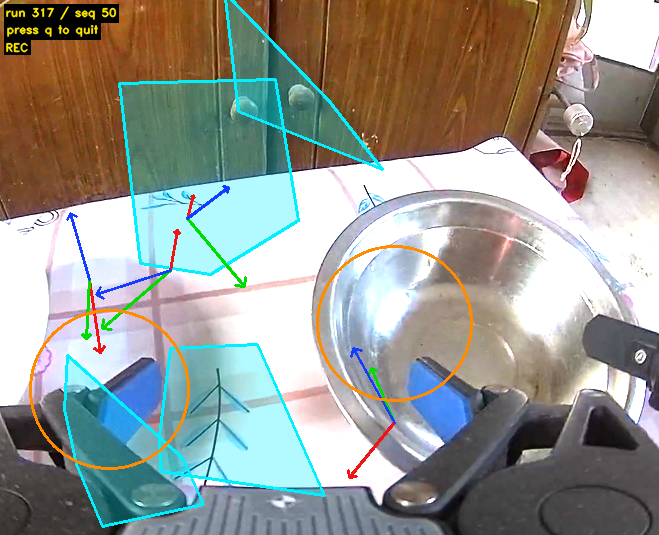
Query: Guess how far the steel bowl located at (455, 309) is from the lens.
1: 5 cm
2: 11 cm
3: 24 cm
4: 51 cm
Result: 3: 24 cm
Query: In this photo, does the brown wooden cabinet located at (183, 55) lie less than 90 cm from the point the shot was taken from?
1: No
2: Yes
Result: 2: Yes
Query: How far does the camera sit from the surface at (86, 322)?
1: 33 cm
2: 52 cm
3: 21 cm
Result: 3: 21 cm
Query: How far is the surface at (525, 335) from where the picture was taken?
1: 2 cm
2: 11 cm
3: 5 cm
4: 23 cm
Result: 4: 23 cm
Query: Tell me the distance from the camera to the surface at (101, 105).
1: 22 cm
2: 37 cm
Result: 2: 37 cm
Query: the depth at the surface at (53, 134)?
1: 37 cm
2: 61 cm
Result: 1: 37 cm
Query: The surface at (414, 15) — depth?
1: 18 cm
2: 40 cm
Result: 2: 40 cm
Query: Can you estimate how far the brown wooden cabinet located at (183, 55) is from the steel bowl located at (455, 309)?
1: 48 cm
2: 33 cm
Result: 2: 33 cm
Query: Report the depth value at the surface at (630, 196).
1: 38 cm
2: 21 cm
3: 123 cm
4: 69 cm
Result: 3: 123 cm
